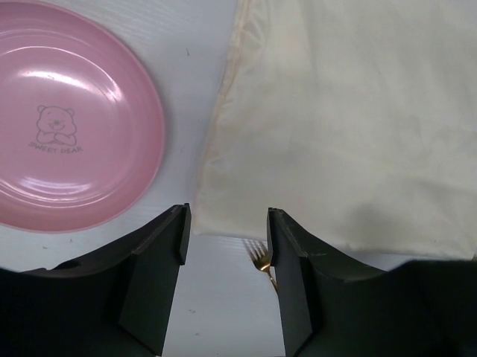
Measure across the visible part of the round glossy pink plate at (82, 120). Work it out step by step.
Real size ≈ 19.4 cm
Edge pixels: (81, 17), (81, 229)
Size in the image = 229 - 17 = 212 px
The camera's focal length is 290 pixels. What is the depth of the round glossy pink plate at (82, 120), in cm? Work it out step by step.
Distance from the camera = focal length * real size / size in the image = 290 * 19.4 / 212 = 26.5 cm
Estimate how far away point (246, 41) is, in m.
0.290
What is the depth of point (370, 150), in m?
0.368
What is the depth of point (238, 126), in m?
0.316
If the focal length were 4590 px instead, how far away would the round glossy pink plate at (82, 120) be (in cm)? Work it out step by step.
Distance from the camera = focal length * real size / size in the image = 4590 * 19.4 / 212 = 420.0 cm
